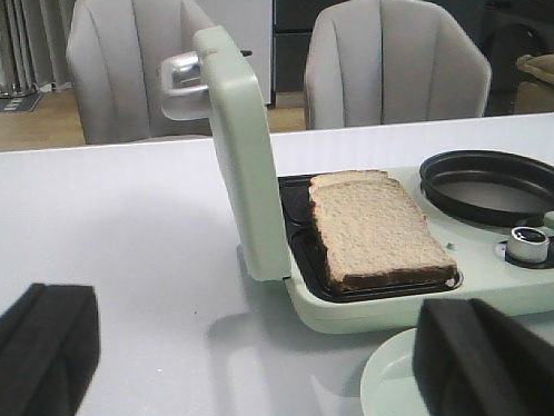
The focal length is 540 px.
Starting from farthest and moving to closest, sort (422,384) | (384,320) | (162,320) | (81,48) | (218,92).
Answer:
(81,48), (162,320), (384,320), (218,92), (422,384)

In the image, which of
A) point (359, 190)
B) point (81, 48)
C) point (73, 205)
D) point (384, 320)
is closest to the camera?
point (384, 320)

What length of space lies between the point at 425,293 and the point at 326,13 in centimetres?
111.1

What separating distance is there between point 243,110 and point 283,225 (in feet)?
0.296

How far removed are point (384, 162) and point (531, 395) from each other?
788 millimetres

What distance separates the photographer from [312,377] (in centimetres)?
44.9

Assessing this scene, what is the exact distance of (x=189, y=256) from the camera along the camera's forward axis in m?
0.611

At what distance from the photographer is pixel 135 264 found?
0.596 metres

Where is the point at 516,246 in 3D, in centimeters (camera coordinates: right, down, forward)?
(21.3, 3.4, 49.5)

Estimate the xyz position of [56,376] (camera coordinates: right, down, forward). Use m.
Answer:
(-0.034, 0.026, 0.084)

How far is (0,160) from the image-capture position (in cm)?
84.4

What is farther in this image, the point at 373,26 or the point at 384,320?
the point at 373,26

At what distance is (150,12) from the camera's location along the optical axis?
5.506ft

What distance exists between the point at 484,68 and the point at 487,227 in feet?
3.105

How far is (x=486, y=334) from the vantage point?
9.6 cm

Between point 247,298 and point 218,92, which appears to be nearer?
point 218,92

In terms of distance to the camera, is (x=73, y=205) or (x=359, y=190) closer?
(x=359, y=190)

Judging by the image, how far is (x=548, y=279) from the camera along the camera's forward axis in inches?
18.75

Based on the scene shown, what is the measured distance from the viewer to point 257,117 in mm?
354

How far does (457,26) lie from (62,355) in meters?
1.492

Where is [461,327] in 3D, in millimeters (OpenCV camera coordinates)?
(32, 21, 98)

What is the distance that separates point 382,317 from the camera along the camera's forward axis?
17.90 inches

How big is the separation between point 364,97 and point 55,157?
0.868m
